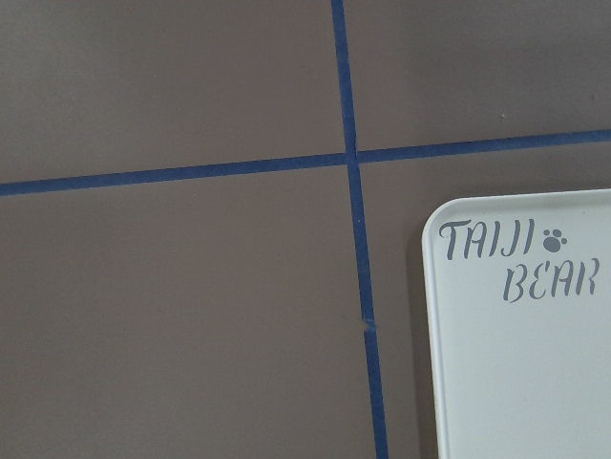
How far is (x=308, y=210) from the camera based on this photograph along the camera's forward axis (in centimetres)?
36.2

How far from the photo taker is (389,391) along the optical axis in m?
0.36

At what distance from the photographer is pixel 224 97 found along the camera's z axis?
0.36 m

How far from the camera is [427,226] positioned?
34.9 cm

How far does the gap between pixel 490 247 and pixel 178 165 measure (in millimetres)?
262

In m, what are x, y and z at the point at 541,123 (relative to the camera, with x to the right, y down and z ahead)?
(0.195, -0.090, 0.367)

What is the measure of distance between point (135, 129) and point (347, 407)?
0.28 m

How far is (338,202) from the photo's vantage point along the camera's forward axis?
0.36 meters

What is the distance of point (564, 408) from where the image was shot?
13.92 inches

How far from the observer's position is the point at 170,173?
1.186 ft

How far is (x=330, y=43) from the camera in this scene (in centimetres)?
36.7

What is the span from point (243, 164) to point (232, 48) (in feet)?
0.32

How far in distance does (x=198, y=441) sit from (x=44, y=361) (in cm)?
13.8

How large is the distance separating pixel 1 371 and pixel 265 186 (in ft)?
0.85

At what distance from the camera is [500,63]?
0.37 metres

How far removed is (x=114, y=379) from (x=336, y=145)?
0.26 metres

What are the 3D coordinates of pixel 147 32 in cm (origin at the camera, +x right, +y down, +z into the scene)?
(-13.1, -16.5, 36.5)

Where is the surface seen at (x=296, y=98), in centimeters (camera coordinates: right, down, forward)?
(-0.8, -11.0, 36.5)
